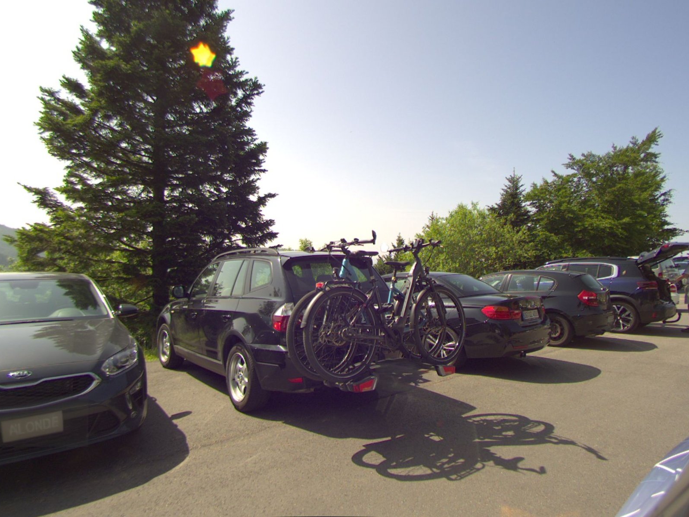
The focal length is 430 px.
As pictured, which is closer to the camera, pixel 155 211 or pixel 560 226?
pixel 155 211

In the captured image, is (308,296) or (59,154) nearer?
(308,296)

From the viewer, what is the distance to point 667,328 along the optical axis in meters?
10.2

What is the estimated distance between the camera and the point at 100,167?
10.8 metres

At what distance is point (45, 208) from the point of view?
10.5m

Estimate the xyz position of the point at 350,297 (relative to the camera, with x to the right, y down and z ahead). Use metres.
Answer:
(0.05, 0.32, 3.65)

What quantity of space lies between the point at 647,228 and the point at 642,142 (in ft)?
20.2

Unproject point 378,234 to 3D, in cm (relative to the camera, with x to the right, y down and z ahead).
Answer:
(28, -19, 360)

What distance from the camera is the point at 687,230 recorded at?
35.9 metres

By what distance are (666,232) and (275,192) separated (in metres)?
33.8

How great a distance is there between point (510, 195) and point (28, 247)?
28.4 meters

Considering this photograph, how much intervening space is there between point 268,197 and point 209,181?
1.68 m

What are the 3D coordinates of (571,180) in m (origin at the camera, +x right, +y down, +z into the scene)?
(15.38, -5.08, 29.75)

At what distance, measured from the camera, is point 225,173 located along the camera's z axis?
13.2 metres

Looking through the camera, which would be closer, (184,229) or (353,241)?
(353,241)

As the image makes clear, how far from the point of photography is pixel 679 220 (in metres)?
34.8

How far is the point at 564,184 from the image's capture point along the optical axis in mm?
29280

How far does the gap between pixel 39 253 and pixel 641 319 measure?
14483mm

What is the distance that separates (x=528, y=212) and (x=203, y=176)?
86.8 feet

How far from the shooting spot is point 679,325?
10761 millimetres

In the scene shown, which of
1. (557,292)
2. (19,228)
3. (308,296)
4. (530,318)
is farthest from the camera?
(19,228)

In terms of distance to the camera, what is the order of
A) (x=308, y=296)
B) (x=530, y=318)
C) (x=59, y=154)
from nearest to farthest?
(x=308, y=296), (x=530, y=318), (x=59, y=154)

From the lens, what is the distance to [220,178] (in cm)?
1318
